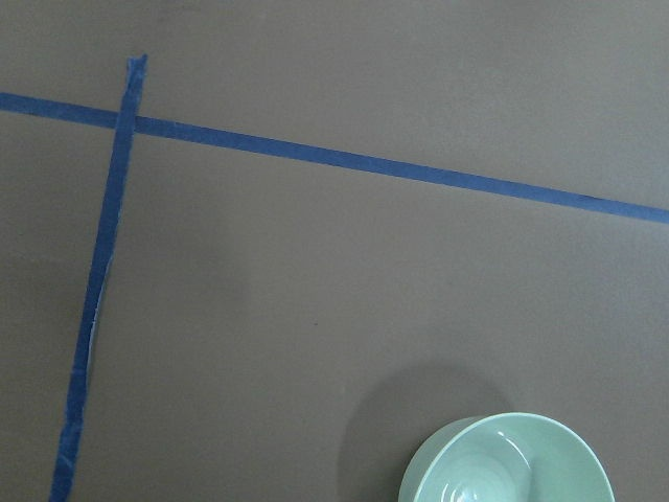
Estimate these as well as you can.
I want to know how far the surface at [582, 317] is from the camera.
[a] 14.4 centimetres
[b] 46.0 centimetres
[c] 21.2 centimetres
[d] 31.2 centimetres
Answer:
[d]
I want to know how far the surface at [456, 192] is from the camera.
[a] 30.5 centimetres
[b] 55.9 centimetres
Answer:
[a]
I want to know how far the surface at [567, 70] is from the camera.
[a] 62.3 centimetres
[b] 33.3 centimetres
[c] 9.5 centimetres
[d] 17.8 centimetres
Answer:
[b]
I want to know how far the surface at [437, 448] is from the camera.
[a] 26.1 centimetres
[b] 15.0 centimetres
Answer:
[a]
I want to know how far the surface at [394, 96] is from the camera.
[a] 16.2 centimetres
[b] 30.3 centimetres
Answer:
[b]
I want to know how far the surface at [614, 378] is from the camera.
[a] 47.9 centimetres
[b] 73.8 centimetres
[c] 20.2 centimetres
[d] 31.1 centimetres
Answer:
[d]
Depth estimate for the surface at [625, 462], please.
[a] 30.5 centimetres
[b] 56.5 centimetres
Answer:
[a]
